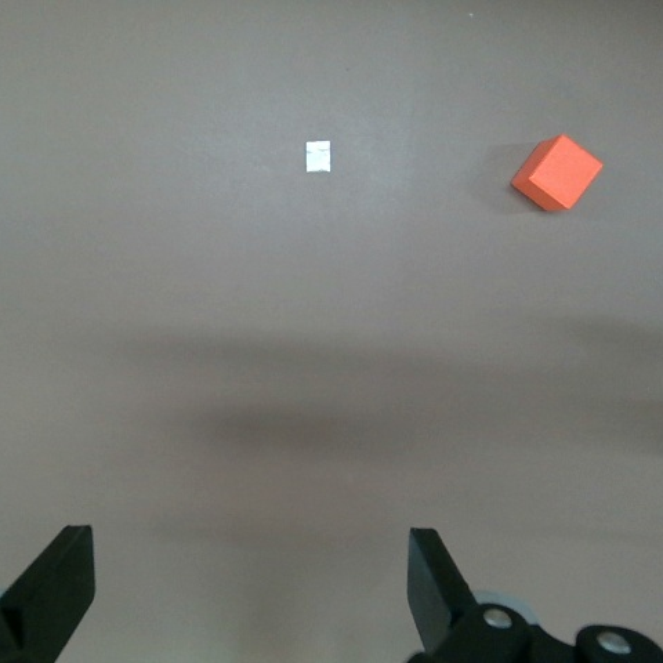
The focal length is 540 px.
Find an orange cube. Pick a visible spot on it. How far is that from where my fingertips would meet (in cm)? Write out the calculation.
Where the fingertips would meet: pixel (252, 539), depth ≈ 16.4 cm
Orange cube: pixel (555, 170), depth ≈ 48.7 cm
Ahead = object depth - fingertip depth = 48.7 - 16.4 = 32.3 cm
Right of the fingertips ≈ 25.8 cm
Down from the fingertips ≈ -21.5 cm
Total distance = sqrt(ahead^2 + right^2 + down^2) = sqrt(32.3^2 + 25.8^2 + (-21.5)^2) = 46.6 cm
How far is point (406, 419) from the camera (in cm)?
58.7
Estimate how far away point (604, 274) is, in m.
0.55
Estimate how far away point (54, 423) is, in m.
0.60
